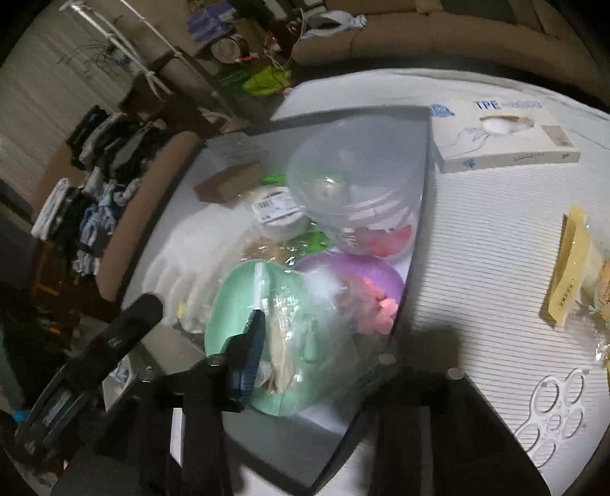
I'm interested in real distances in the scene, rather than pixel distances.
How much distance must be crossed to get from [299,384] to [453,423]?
156 millimetres

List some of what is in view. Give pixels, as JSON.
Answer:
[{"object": "clear bag", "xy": [305, 335]}, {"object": "yellow packet", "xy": [568, 267]}]

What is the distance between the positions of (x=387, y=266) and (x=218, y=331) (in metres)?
0.17

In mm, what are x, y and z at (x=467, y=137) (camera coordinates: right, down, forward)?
(216, -148, 217)

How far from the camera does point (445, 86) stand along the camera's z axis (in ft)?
0.92

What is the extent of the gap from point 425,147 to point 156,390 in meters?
0.20

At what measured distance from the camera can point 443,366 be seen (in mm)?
164

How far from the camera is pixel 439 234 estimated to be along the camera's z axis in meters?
0.22

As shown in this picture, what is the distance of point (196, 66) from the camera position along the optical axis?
0.85 metres

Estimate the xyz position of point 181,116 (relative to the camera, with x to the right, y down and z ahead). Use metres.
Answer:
(-0.458, -0.531, 0.719)

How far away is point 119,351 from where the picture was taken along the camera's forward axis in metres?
0.08

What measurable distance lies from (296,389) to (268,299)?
86mm

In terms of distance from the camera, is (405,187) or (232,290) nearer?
(405,187)

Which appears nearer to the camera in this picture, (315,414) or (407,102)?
(315,414)

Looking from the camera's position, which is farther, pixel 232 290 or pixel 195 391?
pixel 232 290

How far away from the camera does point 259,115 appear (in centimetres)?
138.6

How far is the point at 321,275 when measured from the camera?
0.19m

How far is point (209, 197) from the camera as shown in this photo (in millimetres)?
292
